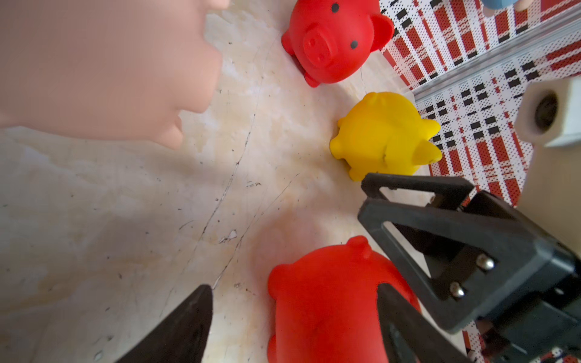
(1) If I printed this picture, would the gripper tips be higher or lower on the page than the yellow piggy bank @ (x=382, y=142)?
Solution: lower
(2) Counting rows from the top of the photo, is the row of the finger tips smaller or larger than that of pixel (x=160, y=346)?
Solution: smaller
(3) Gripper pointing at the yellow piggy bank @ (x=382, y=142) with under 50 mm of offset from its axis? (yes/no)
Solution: no
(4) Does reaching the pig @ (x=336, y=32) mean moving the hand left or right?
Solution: right
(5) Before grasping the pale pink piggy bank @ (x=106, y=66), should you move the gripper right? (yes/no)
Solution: no
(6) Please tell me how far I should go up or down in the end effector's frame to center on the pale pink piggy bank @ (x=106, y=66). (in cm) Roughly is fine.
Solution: up: 9 cm
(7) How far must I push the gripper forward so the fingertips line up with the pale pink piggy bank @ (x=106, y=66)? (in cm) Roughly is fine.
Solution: 1 cm
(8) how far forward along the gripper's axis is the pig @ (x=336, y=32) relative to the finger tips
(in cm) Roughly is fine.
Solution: 19 cm
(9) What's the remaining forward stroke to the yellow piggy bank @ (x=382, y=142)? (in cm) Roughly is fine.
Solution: 17 cm
